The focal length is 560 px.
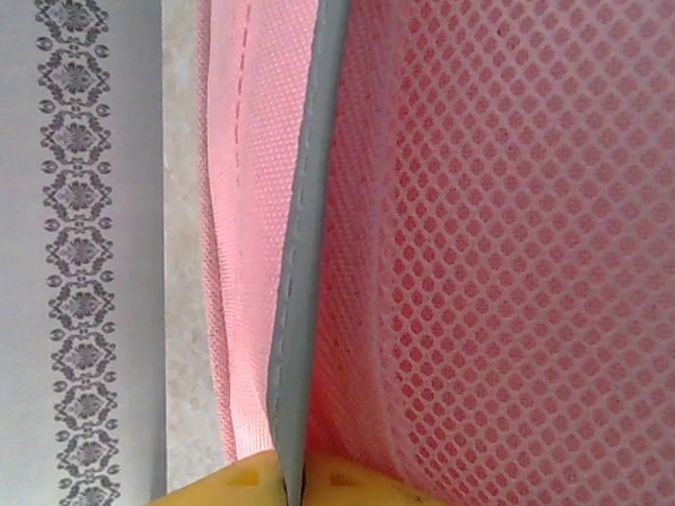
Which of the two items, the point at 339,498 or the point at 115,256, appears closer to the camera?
the point at 339,498

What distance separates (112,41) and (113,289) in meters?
0.266

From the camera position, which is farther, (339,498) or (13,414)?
(13,414)

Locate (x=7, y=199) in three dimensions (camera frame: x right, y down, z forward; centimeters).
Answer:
(-32.7, -5.3, 52.6)

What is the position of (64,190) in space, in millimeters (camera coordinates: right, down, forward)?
(-285, -66, 559)

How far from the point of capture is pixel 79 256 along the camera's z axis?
0.579 meters

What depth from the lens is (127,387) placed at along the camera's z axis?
2.084ft

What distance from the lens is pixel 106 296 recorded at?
0.604 meters

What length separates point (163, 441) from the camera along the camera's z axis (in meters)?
0.676

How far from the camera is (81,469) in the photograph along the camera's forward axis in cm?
61.3

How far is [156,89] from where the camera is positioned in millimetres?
606

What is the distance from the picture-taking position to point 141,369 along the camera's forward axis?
25.32 inches

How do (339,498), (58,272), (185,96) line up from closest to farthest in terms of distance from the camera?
(339,498)
(185,96)
(58,272)

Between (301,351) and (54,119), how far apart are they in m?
0.564

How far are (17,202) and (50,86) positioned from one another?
0.121 metres

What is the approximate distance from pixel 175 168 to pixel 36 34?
18.9 centimetres

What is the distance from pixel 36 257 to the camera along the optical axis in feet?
1.805
